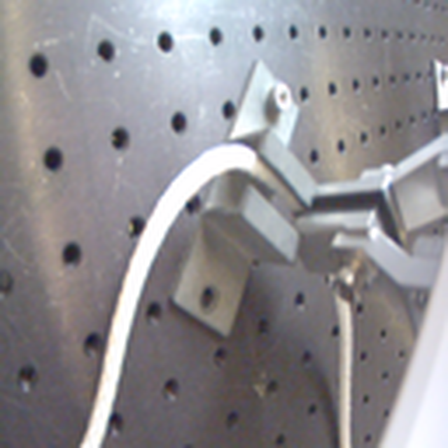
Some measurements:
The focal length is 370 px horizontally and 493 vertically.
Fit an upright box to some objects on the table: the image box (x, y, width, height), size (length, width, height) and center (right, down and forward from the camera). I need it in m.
- gray metal bracket: [175, 175, 123, 161]; [0.040, 0.029, 0.028]; [0.005, 0.011, 0.136] m
- gray metal bracket: [228, 63, 90, 143]; [0.043, 0.029, 0.029]; [0.023, -0.029, 0.149] m

